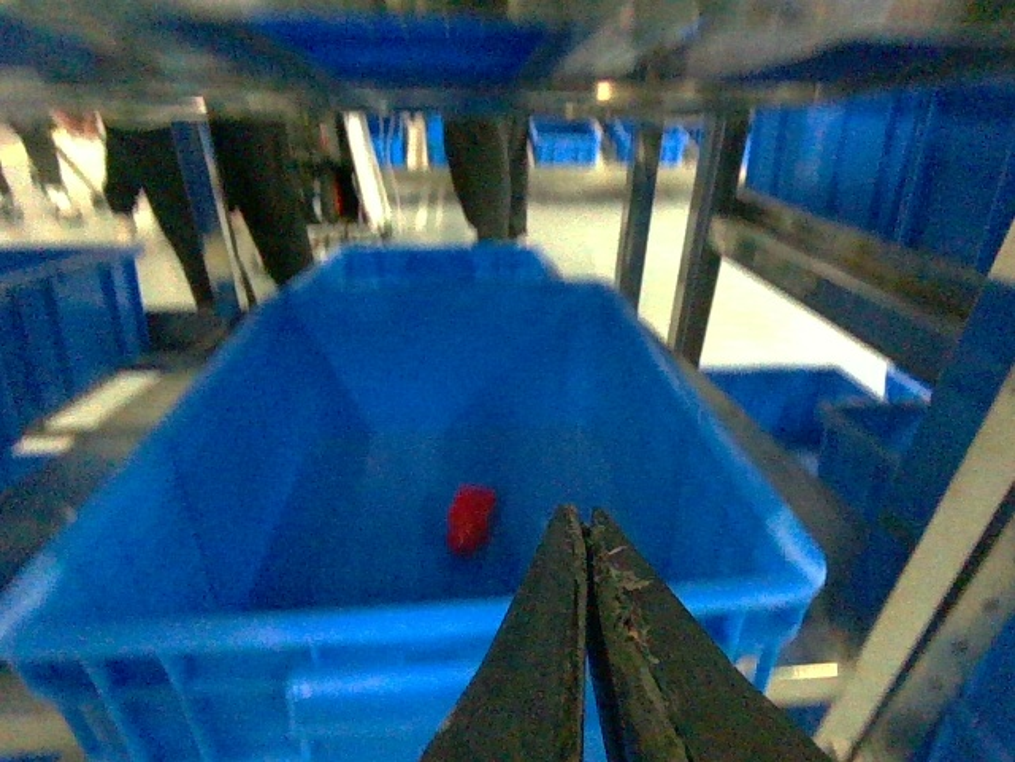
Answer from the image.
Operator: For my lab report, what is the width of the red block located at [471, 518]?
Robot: About 4cm
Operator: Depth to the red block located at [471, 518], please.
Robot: About 52cm
